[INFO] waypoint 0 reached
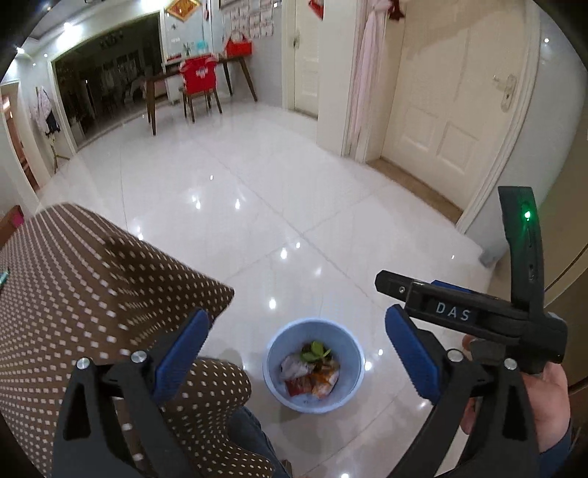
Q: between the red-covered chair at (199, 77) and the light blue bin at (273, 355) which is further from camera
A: the red-covered chair
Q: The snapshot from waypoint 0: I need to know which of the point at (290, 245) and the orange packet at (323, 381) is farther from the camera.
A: the point at (290, 245)
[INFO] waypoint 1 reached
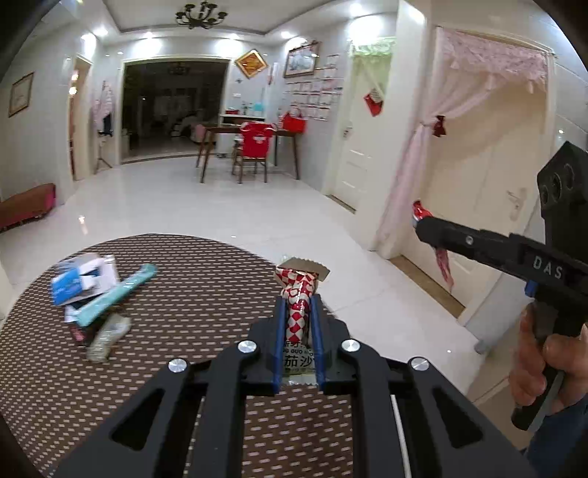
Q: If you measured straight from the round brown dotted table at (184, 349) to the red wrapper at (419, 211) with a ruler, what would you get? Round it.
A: approximately 10 in
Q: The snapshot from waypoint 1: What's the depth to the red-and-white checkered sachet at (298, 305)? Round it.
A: approximately 5 in
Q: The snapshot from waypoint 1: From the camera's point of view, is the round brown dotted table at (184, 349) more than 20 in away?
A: no
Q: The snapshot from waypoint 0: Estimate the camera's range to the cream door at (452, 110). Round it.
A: approximately 38 in
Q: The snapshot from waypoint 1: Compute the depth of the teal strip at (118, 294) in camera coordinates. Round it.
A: approximately 9 in
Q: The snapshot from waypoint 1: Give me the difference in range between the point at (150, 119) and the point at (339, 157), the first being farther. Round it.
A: approximately 39 in
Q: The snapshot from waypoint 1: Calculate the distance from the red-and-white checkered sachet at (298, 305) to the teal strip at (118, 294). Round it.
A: approximately 10 in
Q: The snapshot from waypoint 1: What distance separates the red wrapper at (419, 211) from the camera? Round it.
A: approximately 6 in
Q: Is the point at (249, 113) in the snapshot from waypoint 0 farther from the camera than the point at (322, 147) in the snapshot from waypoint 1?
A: no
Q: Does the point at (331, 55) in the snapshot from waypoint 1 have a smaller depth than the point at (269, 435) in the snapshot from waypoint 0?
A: no
